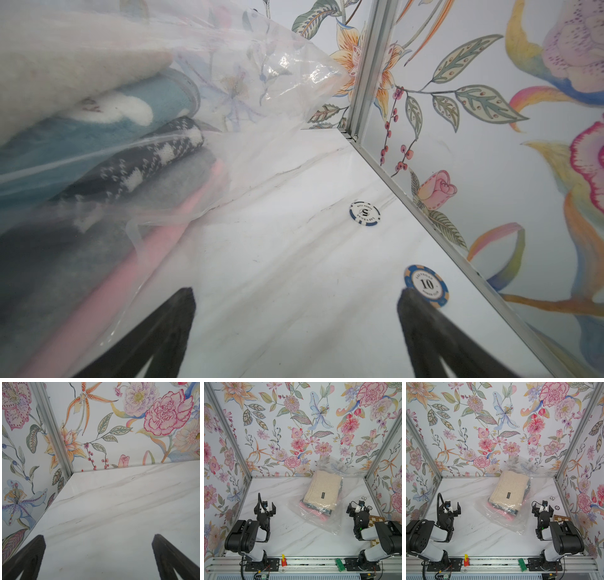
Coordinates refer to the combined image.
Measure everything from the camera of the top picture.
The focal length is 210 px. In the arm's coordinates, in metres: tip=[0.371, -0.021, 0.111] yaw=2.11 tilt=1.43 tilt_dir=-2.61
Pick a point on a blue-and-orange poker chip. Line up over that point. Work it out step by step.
Blue-and-orange poker chip: at (426, 284)
Going straight down, the gripper lands at: (287, 375)
Offset right in the image ~ 0.137 m
Offset up in the image ~ 0.071 m
Image right, in the arm's axes = (cos(yaw), sin(yaw)) = (cos(2.11), sin(2.11)) = (-0.513, 0.858)
Image up, in the arm's axes = (-sin(yaw), cos(yaw)) = (-0.858, -0.513)
Move = offset right * image right + offset up * image up = 0.137 * (-0.513, 0.858) + 0.071 * (-0.858, -0.513) = (-0.131, 0.081) m
Goal = tip + move = (0.371, -0.021) + (-0.131, 0.081) = (0.240, 0.060) m
Length of the move = sqrt((-0.131)**2 + 0.081**2) = 0.154 m
Lined up before the move (within 0.02 m)? 0.154 >= 0.02, so no
